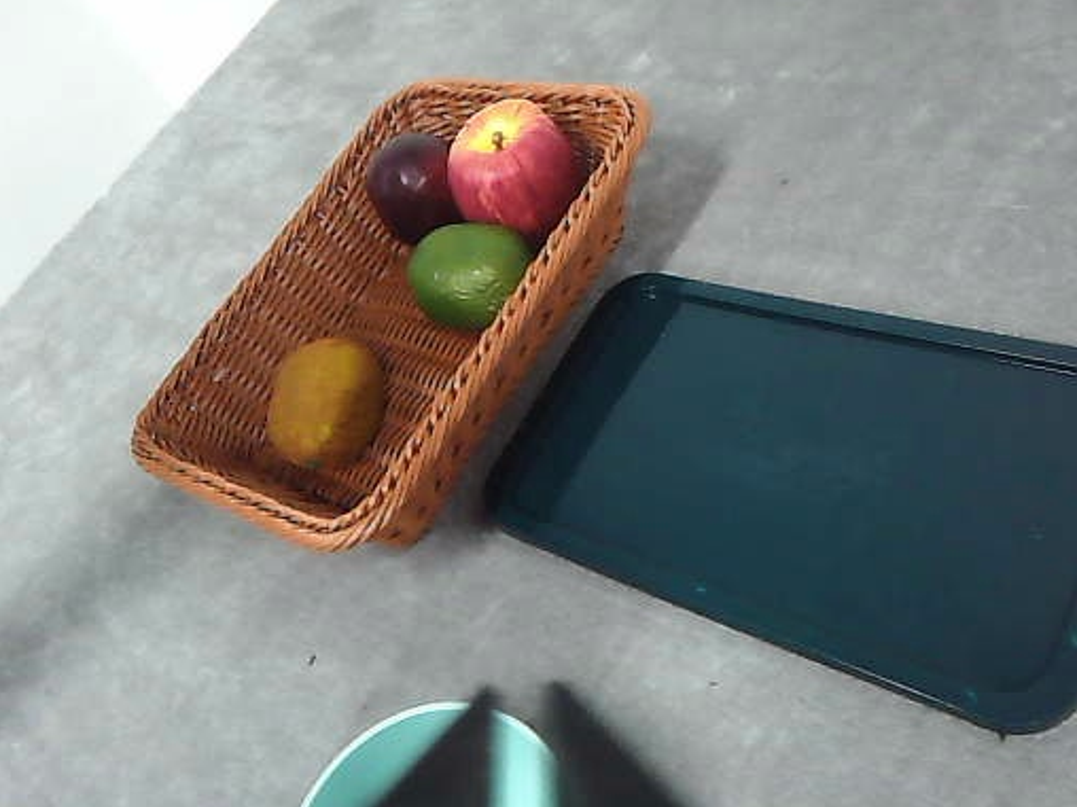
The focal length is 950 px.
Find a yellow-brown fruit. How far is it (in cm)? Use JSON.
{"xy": [327, 401], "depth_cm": 47.8}
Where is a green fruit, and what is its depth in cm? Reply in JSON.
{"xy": [471, 270], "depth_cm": 47.9}
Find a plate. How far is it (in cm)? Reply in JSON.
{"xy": [842, 492], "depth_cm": 39.8}
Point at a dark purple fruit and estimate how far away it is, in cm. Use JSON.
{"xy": [412, 183], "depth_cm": 52.7}
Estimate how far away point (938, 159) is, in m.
0.475
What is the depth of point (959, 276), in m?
0.435
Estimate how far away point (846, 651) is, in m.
0.363
